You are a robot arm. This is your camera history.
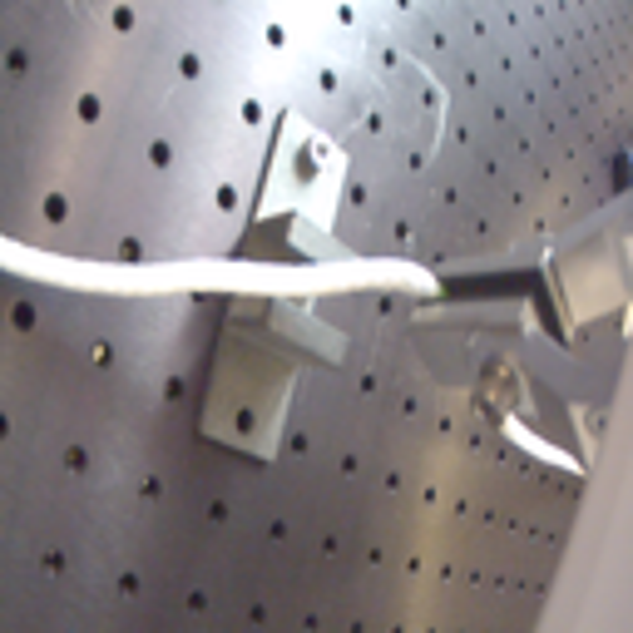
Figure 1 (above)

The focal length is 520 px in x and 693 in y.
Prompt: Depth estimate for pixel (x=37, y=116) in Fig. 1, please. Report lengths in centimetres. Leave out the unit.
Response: 12.8

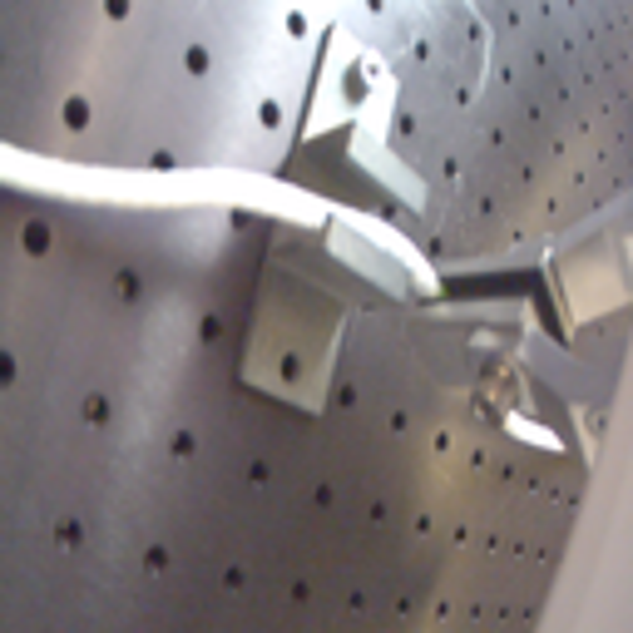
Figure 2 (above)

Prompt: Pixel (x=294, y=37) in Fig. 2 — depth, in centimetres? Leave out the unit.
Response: 15.7

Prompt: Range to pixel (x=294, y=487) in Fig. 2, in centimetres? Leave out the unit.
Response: 15.5

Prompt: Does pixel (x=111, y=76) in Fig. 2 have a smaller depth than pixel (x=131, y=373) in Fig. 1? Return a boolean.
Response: true

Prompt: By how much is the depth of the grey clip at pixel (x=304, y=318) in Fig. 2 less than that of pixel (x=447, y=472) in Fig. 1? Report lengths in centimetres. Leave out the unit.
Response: 8.2

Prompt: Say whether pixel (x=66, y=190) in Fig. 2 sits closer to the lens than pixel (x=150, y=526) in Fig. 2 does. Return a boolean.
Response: true

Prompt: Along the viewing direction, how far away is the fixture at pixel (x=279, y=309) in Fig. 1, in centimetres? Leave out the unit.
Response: 14.5

